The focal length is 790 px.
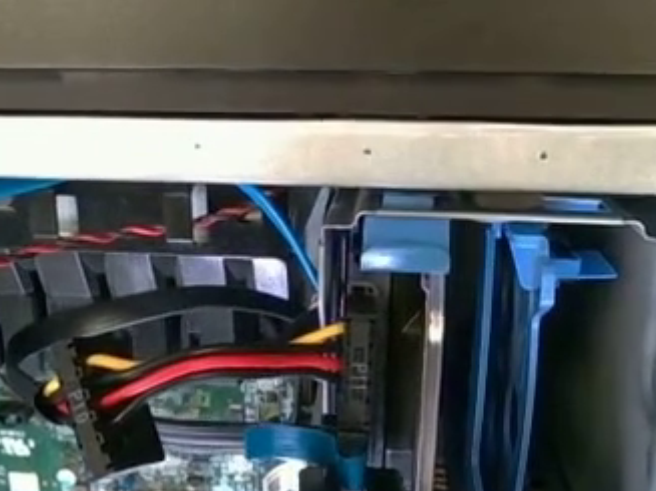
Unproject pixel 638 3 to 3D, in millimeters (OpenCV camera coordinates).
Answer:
(46, -36, 119)

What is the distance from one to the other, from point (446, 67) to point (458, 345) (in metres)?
0.096

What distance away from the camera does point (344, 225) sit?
0.494 feet

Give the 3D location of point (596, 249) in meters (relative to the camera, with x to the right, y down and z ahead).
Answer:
(0.062, 0.001, 0.187)

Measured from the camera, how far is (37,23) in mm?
128

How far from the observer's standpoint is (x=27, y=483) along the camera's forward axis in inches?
13.28

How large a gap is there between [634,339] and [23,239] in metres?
0.159

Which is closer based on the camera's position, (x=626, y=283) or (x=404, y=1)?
(x=404, y=1)

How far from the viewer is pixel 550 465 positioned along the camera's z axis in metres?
0.259

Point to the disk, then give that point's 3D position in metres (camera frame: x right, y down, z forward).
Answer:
[390,387], at (0.013, 0.029, 0.161)

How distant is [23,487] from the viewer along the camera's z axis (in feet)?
1.110

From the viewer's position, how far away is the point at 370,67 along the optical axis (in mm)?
125

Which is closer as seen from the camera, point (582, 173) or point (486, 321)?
point (582, 173)

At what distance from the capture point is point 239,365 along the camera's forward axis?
143 mm

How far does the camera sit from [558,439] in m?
0.257

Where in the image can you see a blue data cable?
(285, 445)

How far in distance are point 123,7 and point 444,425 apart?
0.435 feet

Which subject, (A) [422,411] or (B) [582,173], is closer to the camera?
(B) [582,173]
